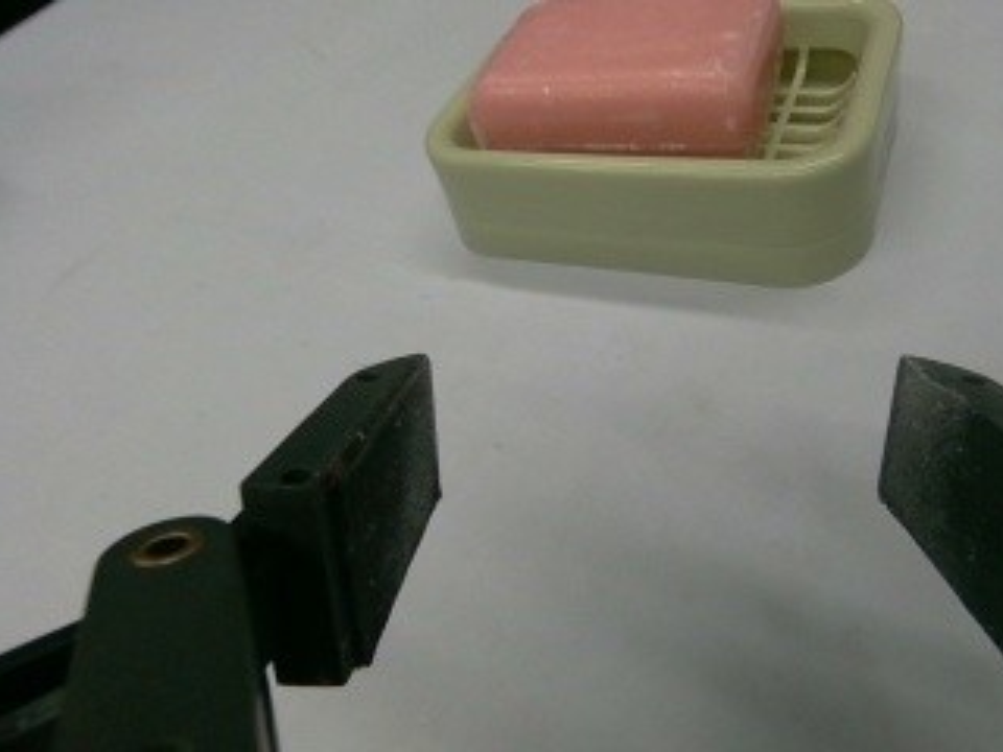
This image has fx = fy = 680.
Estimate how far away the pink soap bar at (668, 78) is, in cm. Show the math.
Physical span ≈ 7.5 cm
Opposite edges: (481, 78), (775, 78)
Span in pixels = 775 - 481 = 294 px
Depth = focal length · physical span / span in pixels = 680 · 7.5 / 294 = 17.3 cm
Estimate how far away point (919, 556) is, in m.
0.125
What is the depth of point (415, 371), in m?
0.088
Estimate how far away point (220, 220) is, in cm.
25.5
